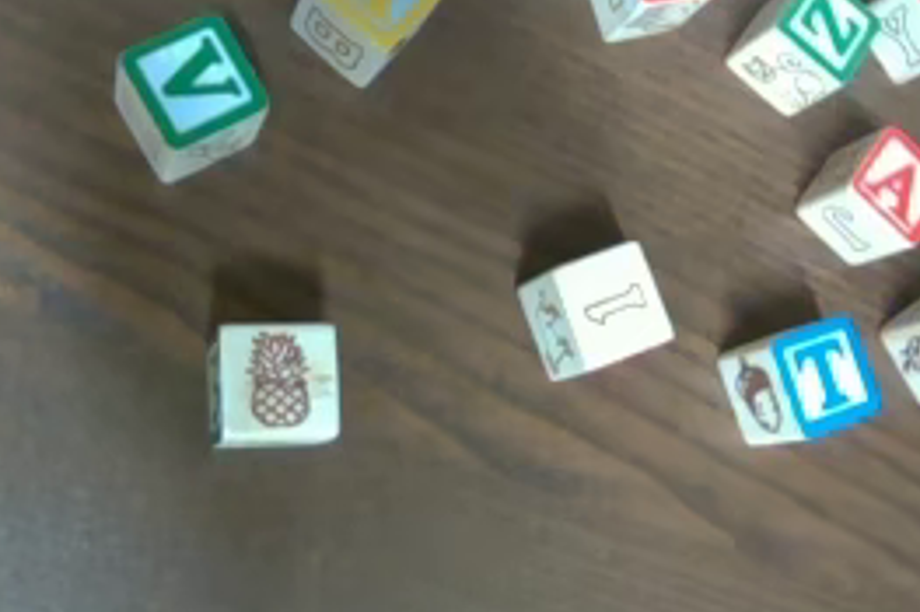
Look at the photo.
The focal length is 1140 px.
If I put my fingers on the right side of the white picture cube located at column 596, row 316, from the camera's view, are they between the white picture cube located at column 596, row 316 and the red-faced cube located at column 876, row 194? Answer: Yes
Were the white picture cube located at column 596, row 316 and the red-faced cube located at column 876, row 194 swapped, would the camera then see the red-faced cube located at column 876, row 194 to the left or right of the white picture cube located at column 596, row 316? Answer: Left
